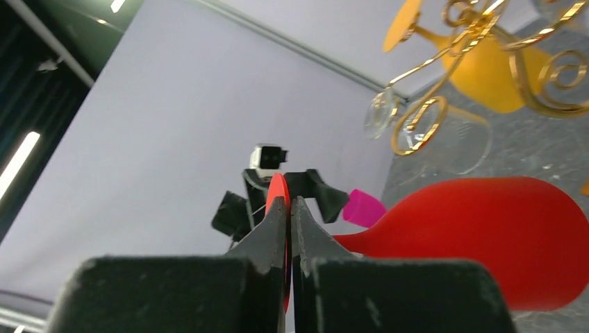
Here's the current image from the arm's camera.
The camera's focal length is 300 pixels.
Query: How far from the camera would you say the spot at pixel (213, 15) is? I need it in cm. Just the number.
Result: 96.7
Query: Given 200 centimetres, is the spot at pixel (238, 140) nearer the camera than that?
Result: Yes
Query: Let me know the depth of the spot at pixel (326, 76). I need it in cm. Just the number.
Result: 104.5
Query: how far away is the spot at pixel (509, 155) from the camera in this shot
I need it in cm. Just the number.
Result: 54.7
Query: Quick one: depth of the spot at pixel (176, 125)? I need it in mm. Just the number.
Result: 896
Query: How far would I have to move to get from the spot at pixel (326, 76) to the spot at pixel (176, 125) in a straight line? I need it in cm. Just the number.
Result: 52.3
